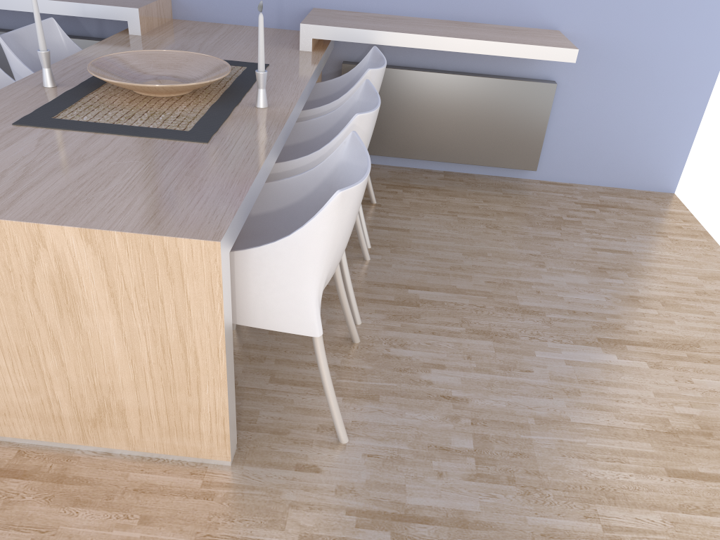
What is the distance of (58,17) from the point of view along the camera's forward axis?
3.42 meters

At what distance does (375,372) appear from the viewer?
2125mm

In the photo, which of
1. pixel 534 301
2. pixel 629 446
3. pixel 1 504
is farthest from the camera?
pixel 534 301

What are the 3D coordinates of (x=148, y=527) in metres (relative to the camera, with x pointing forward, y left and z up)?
(1.56, 0.53, -0.65)

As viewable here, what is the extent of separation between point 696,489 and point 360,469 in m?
0.97

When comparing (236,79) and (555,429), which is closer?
(555,429)

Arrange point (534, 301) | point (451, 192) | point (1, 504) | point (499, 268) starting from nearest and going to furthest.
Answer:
point (1, 504) → point (534, 301) → point (499, 268) → point (451, 192)

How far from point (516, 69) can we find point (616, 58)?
52 centimetres

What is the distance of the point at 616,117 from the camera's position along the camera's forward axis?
3.48 meters

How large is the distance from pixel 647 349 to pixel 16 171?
7.14 feet

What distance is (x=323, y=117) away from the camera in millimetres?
2429

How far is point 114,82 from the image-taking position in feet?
6.71

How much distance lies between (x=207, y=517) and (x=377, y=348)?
2.82 ft

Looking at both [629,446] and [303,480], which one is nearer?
[303,480]

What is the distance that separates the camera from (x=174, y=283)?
1432 millimetres

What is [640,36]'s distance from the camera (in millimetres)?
3256

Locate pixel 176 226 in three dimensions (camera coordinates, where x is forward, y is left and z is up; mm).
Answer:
(1413, 417, 100)

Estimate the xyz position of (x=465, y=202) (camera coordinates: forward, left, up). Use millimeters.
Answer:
(3362, -571, 366)

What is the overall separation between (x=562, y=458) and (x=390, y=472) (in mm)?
527

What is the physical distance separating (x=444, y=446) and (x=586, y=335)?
867mm

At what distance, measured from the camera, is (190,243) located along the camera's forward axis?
4.51ft

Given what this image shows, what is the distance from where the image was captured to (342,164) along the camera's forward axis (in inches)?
73.8

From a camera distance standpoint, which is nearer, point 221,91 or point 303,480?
point 303,480
